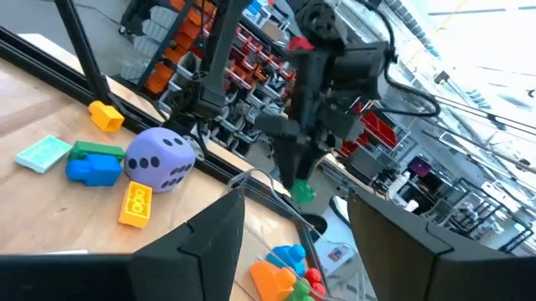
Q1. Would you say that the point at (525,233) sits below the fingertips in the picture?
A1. yep

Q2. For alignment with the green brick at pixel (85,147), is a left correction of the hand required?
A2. yep

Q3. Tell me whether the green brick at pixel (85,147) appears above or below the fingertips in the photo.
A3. above

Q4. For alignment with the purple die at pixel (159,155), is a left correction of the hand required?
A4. yep

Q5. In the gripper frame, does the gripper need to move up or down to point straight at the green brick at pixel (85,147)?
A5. down

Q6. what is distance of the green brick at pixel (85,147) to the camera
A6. 14.5 inches

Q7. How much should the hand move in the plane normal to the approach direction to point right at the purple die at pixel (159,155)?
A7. left: 6.9 inches, then down: 3.6 inches

